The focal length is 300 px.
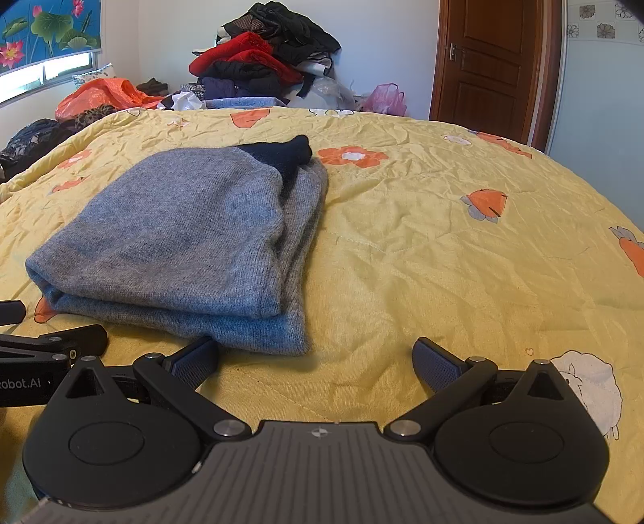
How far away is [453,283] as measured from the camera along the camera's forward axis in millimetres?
186

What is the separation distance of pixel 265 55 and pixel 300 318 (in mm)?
1795

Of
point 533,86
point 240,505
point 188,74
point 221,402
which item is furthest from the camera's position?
point 188,74

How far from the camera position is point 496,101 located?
5.887 ft

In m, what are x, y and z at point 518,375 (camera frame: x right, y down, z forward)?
(0.064, 0.034, 0.076)

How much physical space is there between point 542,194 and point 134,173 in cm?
50.2

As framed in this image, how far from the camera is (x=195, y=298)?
0.134 meters

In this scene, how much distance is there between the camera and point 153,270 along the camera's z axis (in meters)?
0.155

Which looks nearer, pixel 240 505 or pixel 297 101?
pixel 240 505

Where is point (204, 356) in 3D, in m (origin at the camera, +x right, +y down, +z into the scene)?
(-0.048, 0.037, 0.117)

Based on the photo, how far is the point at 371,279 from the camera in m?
0.187

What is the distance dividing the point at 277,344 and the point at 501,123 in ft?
8.617

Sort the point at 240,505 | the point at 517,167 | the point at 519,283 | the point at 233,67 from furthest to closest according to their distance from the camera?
1. the point at 233,67
2. the point at 517,167
3. the point at 519,283
4. the point at 240,505

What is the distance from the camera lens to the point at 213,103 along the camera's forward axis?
85.3 centimetres

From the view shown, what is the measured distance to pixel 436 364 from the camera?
10.4cm

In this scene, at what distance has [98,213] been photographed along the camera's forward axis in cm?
18.8

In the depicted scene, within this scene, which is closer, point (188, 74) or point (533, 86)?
point (533, 86)

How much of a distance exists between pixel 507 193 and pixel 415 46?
85.27 inches

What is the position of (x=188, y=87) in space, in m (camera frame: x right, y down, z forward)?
(-0.769, -1.075, 1.418)

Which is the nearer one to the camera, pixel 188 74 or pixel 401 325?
pixel 401 325

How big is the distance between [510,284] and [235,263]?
0.603 feet

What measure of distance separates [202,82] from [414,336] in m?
1.899

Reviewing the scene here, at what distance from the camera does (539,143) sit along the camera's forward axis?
3.374 feet
